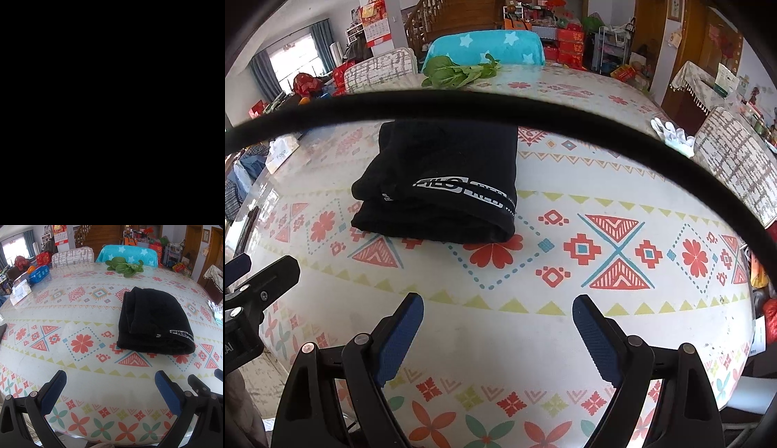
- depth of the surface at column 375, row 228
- 20.5 cm from the camera.
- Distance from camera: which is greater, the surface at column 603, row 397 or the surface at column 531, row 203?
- The surface at column 531, row 203 is further.
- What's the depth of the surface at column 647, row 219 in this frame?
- Close to 20.3 cm.
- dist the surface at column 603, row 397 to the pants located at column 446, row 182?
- 21.6 cm
